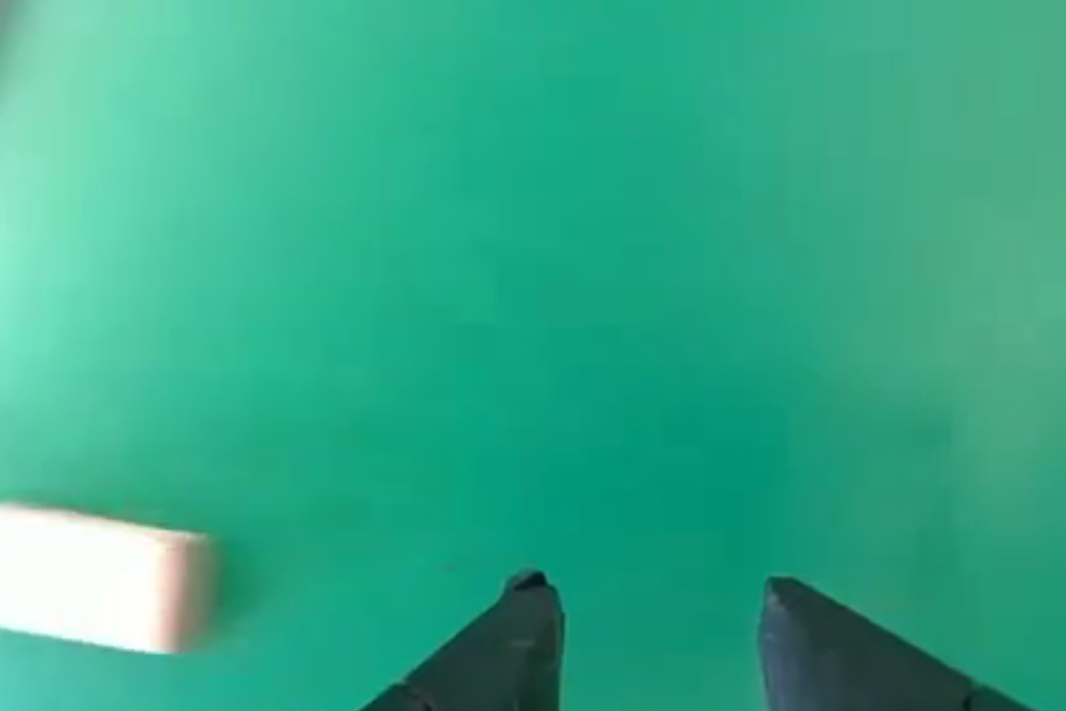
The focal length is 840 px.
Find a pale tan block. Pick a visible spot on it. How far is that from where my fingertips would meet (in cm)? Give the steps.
Where the fingertips would meet: pixel (664, 611), depth ≈ 11.0 cm
Pale tan block: pixel (78, 575), depth ≈ 23.4 cm
Forward = object depth − fingertip depth = 23.4 − 11.0 = 12.4 cm
Right of the fingertips ≈ -15.3 cm
Down from the fingertips ≈ 1.2 cm
Straight-line distance = √(forward² + right² + down²) = √(12.4² + (-15.3)² + 1.2²) = 19.7 cm
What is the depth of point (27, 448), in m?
0.25
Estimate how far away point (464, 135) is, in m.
0.22
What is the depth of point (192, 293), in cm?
23.5
